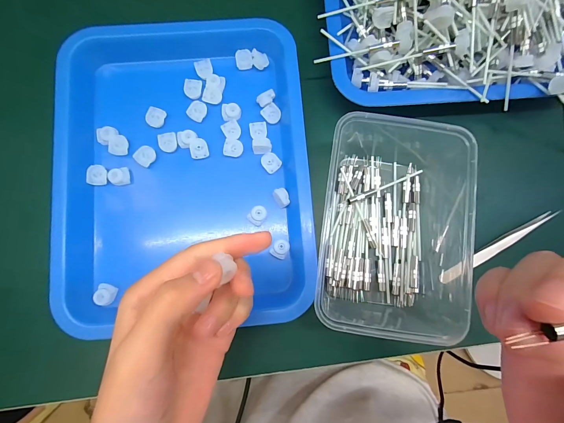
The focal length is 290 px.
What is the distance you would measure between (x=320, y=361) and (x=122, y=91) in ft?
1.091

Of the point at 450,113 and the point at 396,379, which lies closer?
the point at 450,113

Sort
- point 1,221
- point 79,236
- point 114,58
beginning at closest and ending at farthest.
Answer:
point 79,236 → point 114,58 → point 1,221

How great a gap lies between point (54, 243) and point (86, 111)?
130 millimetres

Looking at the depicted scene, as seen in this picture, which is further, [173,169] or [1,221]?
[1,221]

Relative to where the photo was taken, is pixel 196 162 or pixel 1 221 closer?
pixel 196 162

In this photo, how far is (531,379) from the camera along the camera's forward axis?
129 mm

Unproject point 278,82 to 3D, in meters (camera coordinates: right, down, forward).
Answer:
(-0.003, -0.133, 0.300)

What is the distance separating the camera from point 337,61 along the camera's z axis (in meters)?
0.274

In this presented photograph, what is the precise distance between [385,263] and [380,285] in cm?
2.1

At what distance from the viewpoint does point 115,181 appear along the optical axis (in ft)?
0.913

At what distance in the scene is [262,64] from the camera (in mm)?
299

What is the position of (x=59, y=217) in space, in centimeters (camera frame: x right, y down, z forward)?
(-19.2, 0.6, 25.2)

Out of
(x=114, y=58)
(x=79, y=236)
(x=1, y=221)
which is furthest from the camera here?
(x=1, y=221)

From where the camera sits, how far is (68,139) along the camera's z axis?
26.5 cm

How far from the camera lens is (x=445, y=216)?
273mm

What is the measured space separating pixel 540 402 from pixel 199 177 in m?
0.277

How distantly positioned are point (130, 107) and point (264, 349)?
27.2 centimetres

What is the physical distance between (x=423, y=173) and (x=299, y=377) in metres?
0.293

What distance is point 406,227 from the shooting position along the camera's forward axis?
0.275 meters

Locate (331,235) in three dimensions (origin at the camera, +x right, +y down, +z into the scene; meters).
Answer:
(0.045, 0.022, 0.268)

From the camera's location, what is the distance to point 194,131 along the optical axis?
0.936ft

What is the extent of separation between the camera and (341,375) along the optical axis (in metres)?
0.364
